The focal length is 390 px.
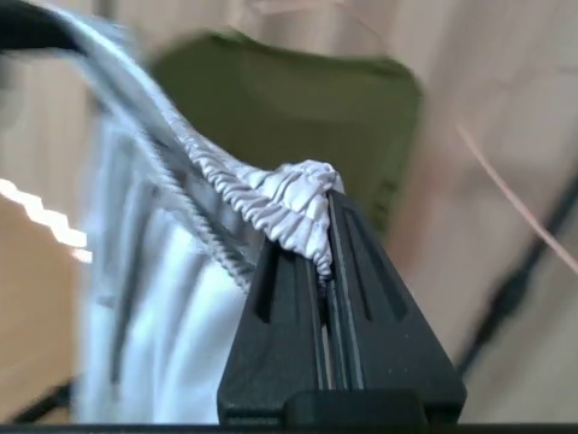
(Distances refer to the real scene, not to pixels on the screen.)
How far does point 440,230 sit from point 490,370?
27.6cm

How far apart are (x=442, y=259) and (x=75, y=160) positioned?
980 mm

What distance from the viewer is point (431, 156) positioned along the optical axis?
0.644 m

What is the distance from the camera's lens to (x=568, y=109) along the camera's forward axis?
0.518 meters

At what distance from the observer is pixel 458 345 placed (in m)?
0.740

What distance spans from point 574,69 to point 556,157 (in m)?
0.118

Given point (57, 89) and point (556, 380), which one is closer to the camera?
point (556, 380)

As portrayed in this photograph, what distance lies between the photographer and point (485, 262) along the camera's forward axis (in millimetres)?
661

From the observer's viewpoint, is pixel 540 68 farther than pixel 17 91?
No

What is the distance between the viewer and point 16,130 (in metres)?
1.161

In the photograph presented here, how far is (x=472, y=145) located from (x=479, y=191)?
7.7 cm

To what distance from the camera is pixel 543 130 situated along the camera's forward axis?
1.787 feet

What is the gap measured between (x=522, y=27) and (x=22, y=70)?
3.833 feet

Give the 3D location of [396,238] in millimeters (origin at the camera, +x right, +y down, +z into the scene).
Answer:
(204, 40, 737)

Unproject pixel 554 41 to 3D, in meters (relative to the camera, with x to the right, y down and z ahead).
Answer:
(0.343, -0.226, 0.498)

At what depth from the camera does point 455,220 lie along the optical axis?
2.189 feet

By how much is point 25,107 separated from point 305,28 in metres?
0.894

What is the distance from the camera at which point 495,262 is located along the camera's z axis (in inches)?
25.65

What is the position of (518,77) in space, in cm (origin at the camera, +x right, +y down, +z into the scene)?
(31.7, -19.2, 53.5)

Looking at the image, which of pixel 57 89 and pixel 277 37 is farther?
pixel 57 89

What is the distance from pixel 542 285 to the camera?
609mm
